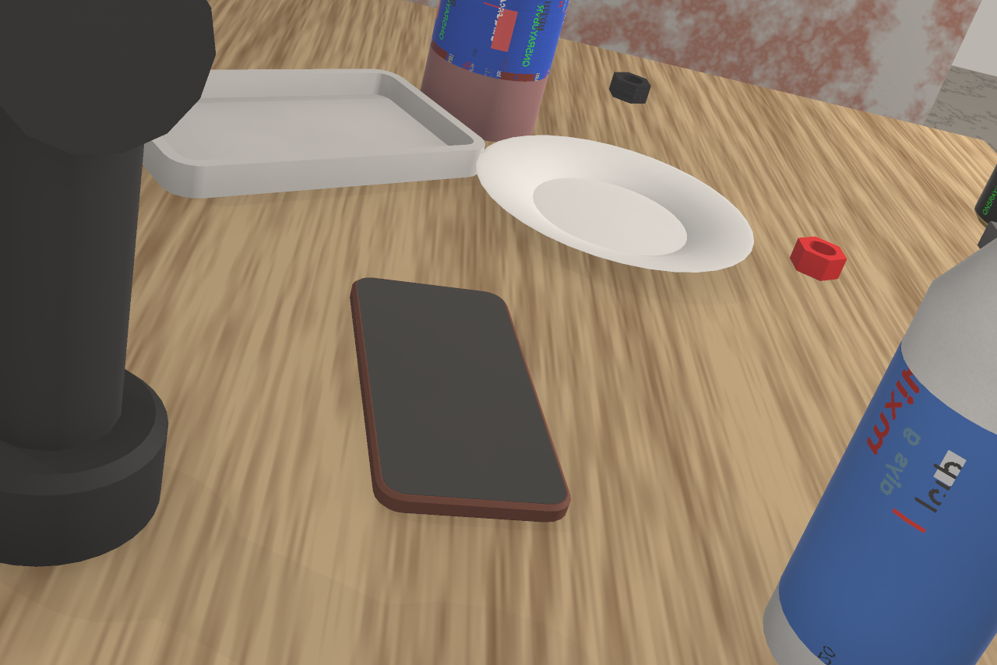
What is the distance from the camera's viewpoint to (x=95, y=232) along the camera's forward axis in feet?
0.943

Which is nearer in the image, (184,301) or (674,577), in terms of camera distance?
(674,577)

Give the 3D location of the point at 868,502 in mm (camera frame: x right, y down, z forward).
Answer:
(109, 50, 330)

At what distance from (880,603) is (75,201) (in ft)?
0.825

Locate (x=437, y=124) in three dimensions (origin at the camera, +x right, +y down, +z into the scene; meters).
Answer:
(-0.036, -0.123, 0.666)

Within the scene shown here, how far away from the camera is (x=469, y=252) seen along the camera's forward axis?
0.560m

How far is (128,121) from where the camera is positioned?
0.266 metres

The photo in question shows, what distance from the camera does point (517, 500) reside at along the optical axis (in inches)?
15.48

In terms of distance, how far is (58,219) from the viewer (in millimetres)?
281

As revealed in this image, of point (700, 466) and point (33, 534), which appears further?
point (700, 466)

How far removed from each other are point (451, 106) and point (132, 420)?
38.9cm

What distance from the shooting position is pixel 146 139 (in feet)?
0.891

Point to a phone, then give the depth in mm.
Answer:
(451, 406), 431 mm

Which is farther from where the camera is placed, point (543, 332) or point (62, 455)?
point (543, 332)

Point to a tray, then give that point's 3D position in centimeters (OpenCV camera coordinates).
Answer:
(305, 127), at (-10.8, -11.5, 63.3)

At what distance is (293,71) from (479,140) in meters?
0.120

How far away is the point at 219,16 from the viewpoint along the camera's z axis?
762 millimetres

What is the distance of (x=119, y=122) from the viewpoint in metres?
0.265

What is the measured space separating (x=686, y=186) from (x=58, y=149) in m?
0.459
